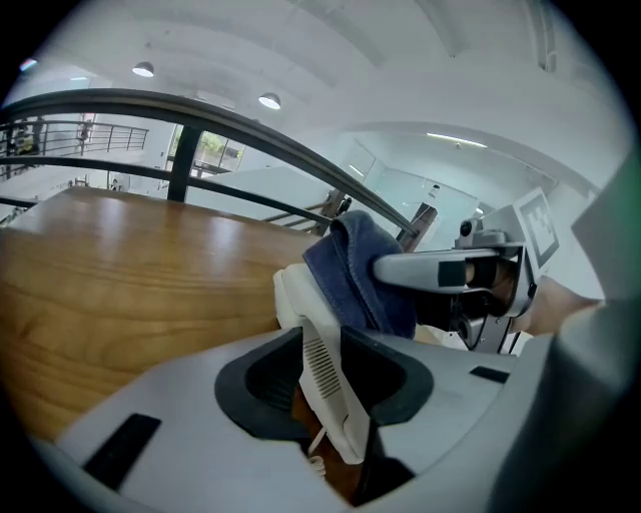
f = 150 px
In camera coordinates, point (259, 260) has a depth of 11.9in.
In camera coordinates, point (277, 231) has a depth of 18.7in.
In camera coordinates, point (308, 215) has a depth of 26.8in.
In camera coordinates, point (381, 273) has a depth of 4.8in.
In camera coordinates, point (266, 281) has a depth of 10.2in.
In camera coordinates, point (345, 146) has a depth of 128.8in.
